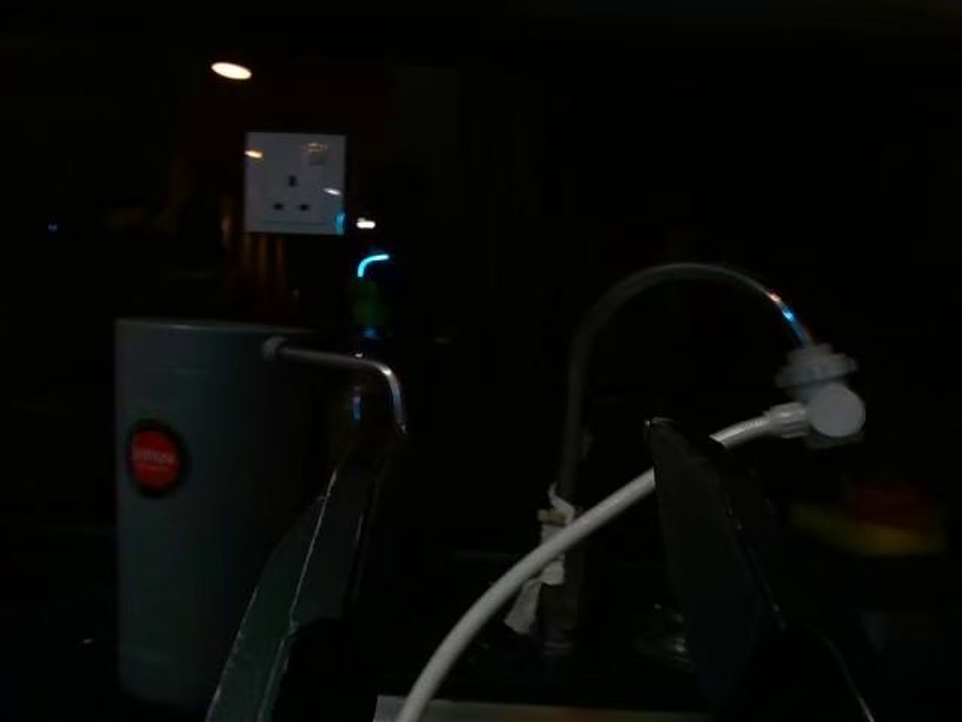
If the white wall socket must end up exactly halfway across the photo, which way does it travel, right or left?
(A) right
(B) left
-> A
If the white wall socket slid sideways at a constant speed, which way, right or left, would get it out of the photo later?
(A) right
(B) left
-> A
